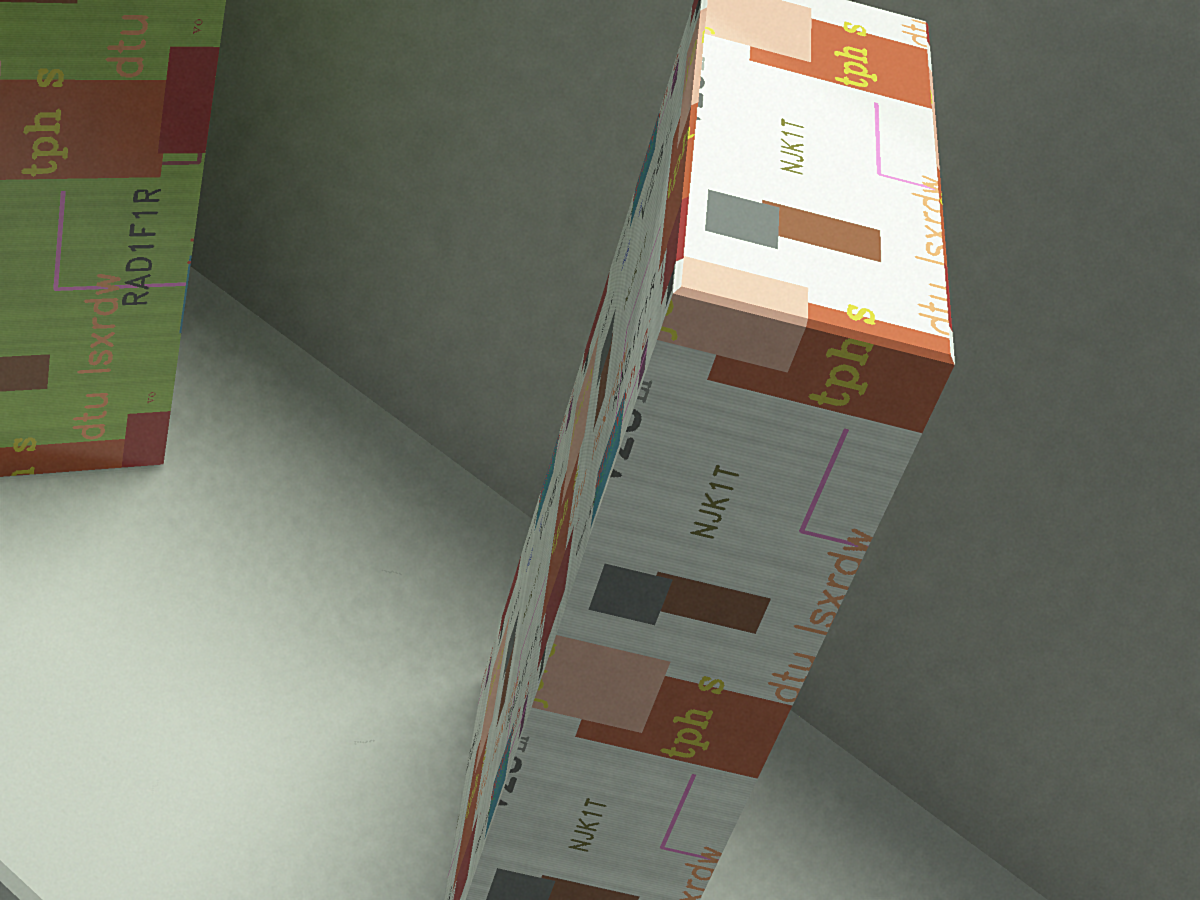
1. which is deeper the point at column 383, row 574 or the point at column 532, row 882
point at column 383, row 574
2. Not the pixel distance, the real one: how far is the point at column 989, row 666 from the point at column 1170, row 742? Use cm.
3.8
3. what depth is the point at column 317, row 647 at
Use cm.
42.0
